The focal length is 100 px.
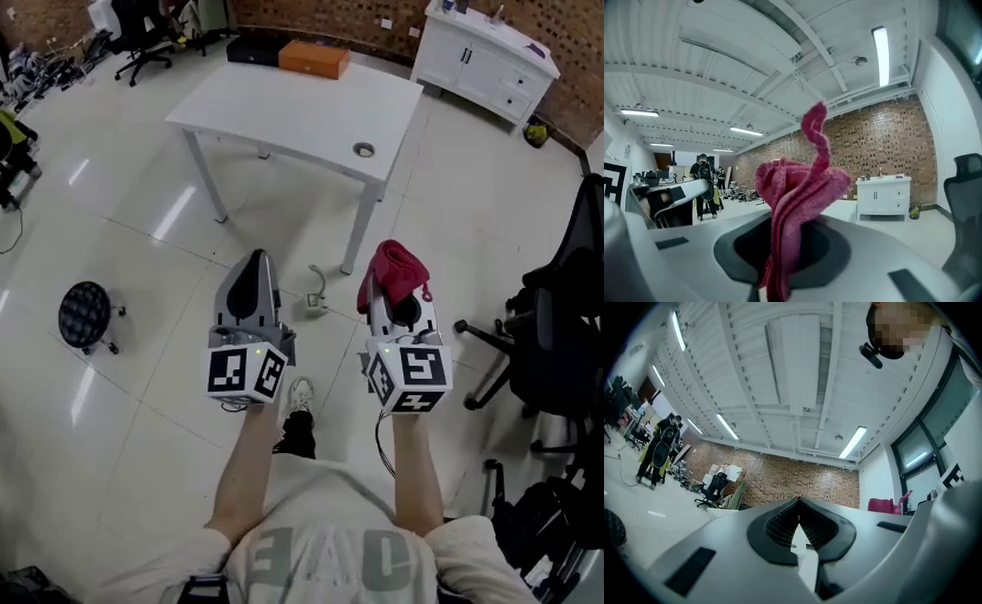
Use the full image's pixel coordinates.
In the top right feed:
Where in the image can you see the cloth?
(794, 189)

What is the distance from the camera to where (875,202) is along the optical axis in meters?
1.528

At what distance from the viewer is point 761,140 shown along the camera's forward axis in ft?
15.500

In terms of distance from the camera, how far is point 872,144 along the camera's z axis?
2081mm

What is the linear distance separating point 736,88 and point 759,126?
6.509ft

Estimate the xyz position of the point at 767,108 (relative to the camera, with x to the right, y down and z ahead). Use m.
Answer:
(-0.656, -1.151, 2.639)

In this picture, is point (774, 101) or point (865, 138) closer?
point (865, 138)

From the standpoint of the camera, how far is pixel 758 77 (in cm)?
178.5

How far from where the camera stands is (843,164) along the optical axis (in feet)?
8.056

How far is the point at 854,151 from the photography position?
7.641ft

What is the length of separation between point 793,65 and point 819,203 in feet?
5.905

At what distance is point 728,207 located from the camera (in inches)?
108.75

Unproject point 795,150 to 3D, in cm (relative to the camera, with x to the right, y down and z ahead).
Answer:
(8.2, -2.3, 345.6)

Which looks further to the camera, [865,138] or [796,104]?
[796,104]

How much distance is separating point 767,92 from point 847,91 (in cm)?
183.5

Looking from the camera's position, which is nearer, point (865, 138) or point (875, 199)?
point (875, 199)

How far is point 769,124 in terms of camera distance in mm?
3792

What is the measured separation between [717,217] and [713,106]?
296.5cm
